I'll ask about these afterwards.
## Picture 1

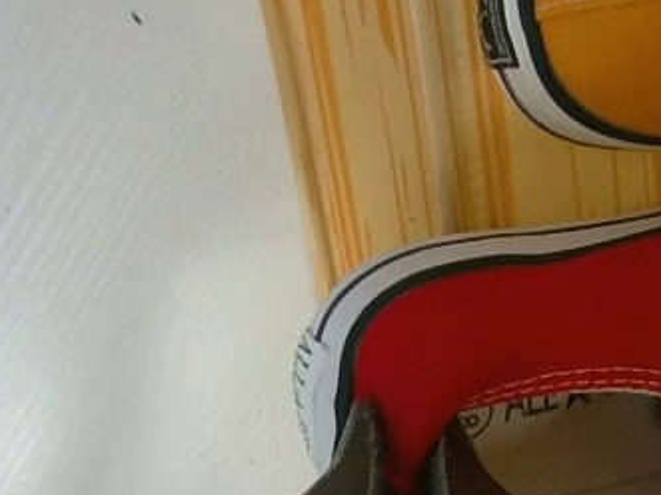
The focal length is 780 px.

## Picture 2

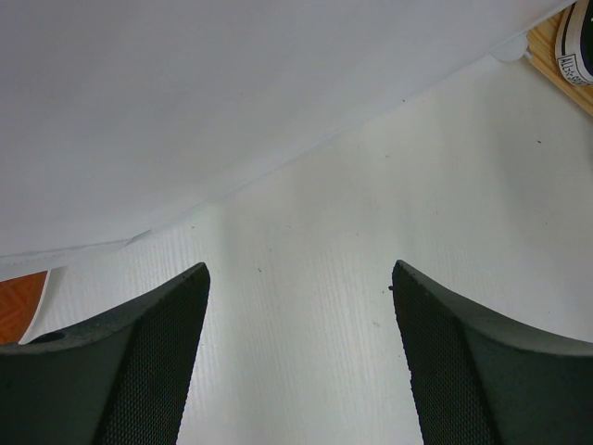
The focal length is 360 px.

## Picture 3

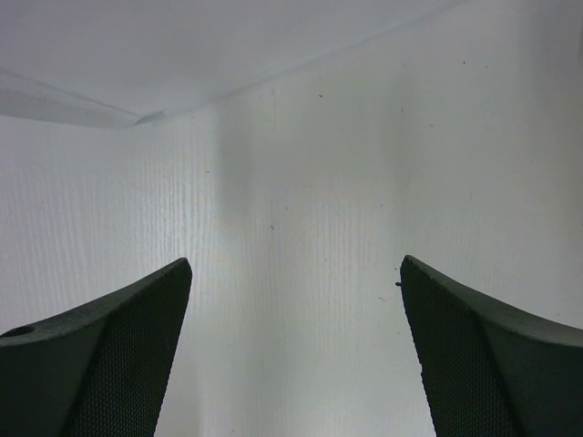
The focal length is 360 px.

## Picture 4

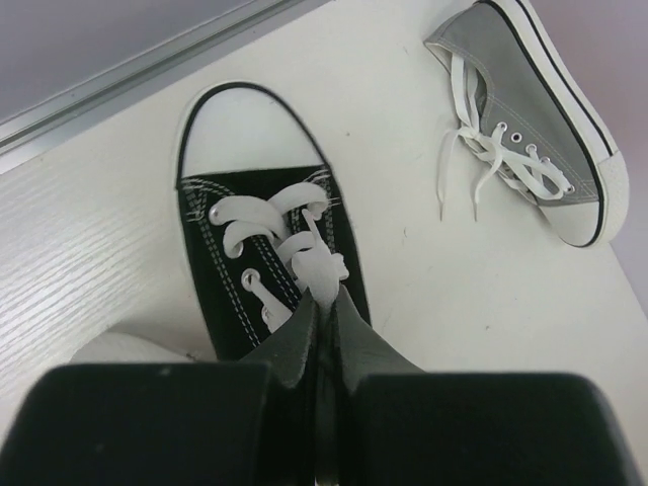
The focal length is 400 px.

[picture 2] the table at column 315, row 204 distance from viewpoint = 33.0 cm.
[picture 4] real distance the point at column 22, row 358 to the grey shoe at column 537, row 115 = 42.0 cm.
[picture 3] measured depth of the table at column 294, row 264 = 30.1 cm.
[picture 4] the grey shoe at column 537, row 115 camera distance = 34.2 cm.
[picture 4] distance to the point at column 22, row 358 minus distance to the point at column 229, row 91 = -5.6 cm.
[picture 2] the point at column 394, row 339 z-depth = 34.2 cm.
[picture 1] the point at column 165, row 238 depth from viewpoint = 32.3 cm.
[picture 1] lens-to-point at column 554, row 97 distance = 16.2 cm.
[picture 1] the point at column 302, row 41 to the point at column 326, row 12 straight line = 1.4 cm.
